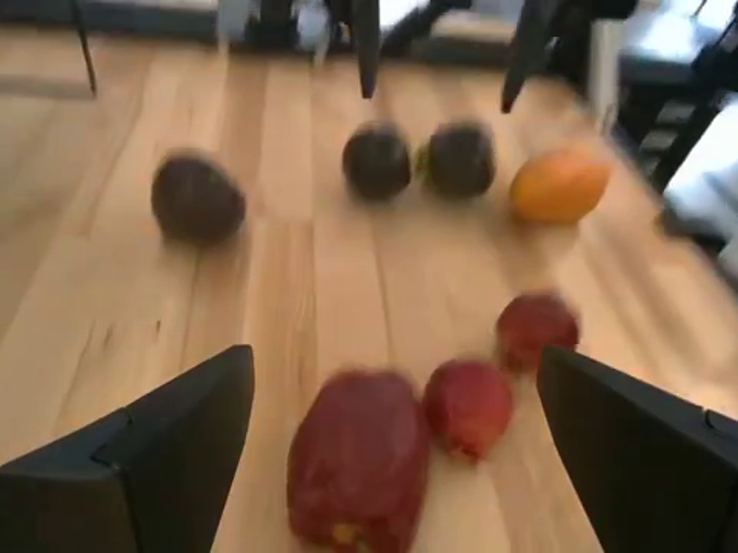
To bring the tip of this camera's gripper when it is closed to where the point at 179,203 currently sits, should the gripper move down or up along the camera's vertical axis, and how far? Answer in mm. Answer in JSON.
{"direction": "up", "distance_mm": 66}

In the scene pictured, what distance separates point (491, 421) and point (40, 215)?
1.072 ft

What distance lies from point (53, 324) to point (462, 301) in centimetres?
25.5

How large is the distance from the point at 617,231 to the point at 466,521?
0.295 m

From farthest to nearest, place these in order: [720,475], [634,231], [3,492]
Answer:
[634,231]
[720,475]
[3,492]

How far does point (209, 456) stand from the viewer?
80 millimetres

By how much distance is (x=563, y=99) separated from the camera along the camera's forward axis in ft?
1.983

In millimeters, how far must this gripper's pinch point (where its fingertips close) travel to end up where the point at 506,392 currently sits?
161

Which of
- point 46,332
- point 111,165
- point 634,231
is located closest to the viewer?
point 46,332

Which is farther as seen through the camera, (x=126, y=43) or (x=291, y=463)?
(x=126, y=43)

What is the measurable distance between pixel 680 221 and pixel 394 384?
351 mm

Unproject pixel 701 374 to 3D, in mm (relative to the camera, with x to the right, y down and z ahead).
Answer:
(220, 65, 330)

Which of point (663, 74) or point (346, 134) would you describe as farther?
point (663, 74)

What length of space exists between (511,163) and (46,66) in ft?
1.531

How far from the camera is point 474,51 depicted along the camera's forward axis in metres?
0.619

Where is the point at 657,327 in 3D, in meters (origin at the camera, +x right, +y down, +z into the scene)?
(0.205, 0.037, 0.355)

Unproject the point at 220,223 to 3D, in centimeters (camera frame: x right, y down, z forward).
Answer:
(-9.8, -3.5, 32.7)

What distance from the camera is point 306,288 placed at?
1.090 ft

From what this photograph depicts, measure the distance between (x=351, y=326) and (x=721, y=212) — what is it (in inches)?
93.88

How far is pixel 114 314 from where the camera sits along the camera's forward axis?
29.5 centimetres

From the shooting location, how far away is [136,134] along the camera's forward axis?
42.6cm

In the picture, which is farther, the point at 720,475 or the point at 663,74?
the point at 663,74

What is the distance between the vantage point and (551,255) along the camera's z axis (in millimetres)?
393

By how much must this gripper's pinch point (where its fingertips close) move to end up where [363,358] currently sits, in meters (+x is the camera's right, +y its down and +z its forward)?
(-0.011, 0.029, 0.190)

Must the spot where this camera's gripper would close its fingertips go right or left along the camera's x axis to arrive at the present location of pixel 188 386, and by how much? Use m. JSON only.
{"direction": "left", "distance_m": 0.038}

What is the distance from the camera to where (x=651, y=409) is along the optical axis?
0.075 metres

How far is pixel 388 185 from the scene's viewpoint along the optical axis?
38.6 centimetres
